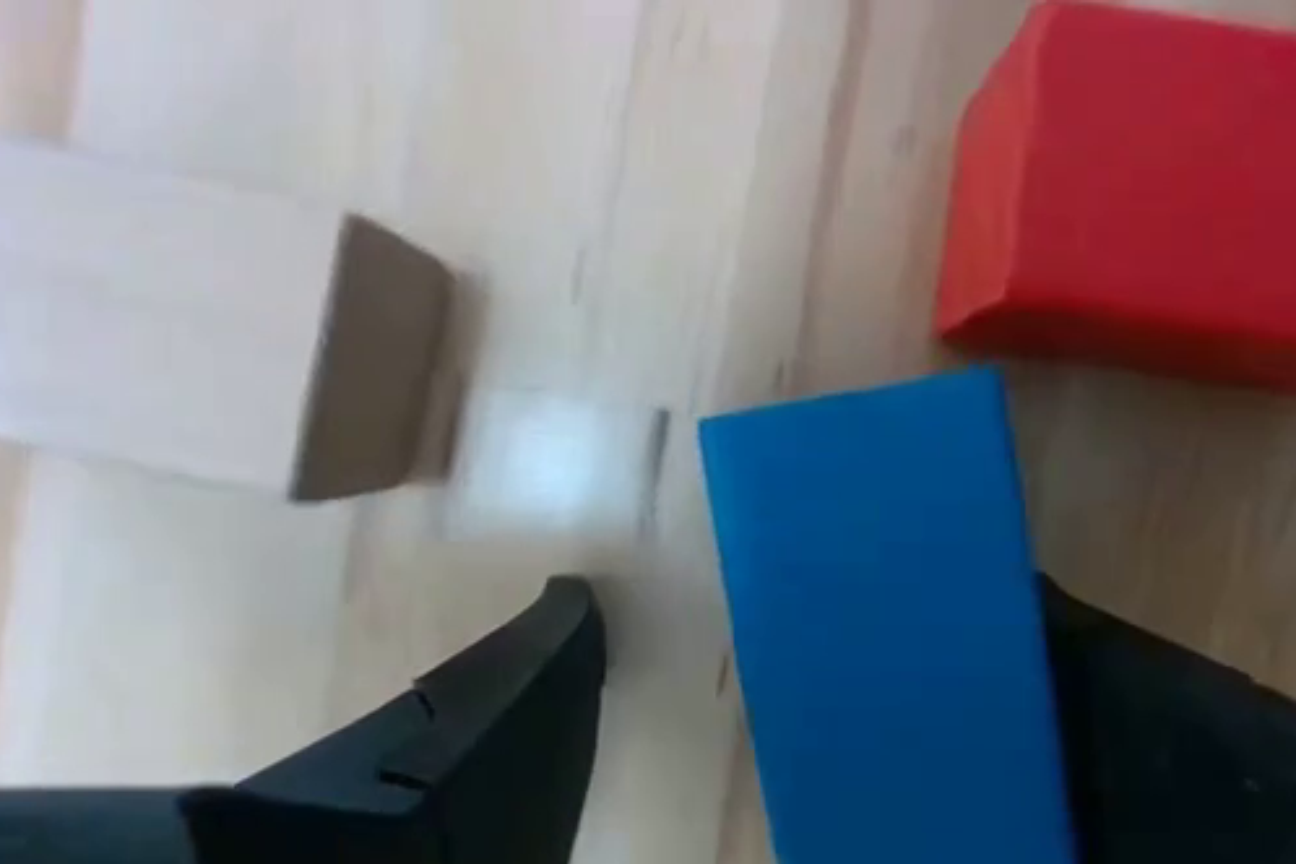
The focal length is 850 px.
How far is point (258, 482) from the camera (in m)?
0.070
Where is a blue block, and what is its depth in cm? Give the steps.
Position in the image: (860, 480)
Edges: (746, 699), (1044, 649)
Apparent size = sqrt((1044 - 746)**2 + (699 - 649)**2) = 302 px
Real size ~ 2.7 cm
Distance = focal length * real size / apparent size = 850 * 2.7 / 302 = 7.6 cm
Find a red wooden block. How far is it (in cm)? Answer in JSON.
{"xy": [1247, 196], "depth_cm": 6.8}
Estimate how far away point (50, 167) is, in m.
0.068
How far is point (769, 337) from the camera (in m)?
0.097
